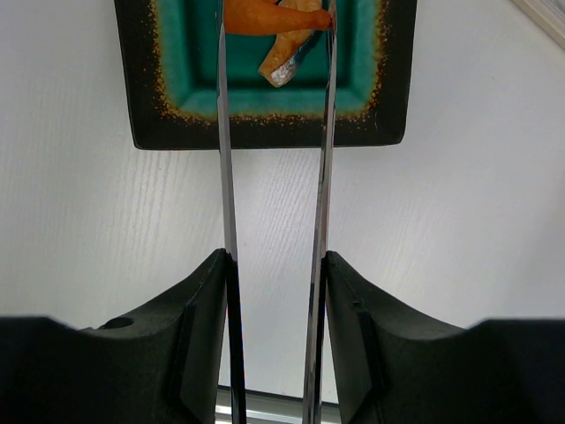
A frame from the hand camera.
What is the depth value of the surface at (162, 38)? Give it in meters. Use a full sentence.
The range from the camera to the surface at (162, 38) is 0.238 m.
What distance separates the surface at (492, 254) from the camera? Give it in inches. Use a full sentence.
The camera is separated from the surface at (492, 254) by 13.4 in.
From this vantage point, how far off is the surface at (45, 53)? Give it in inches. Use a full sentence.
The z-distance from the camera to the surface at (45, 53) is 9.7 in.
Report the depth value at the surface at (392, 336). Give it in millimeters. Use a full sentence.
From the lens, the surface at (392, 336) is about 60 mm away.
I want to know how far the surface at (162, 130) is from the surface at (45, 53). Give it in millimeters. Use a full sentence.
The vector from the surface at (162, 130) to the surface at (45, 53) has a length of 99 mm.
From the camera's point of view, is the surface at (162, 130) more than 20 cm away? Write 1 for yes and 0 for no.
1
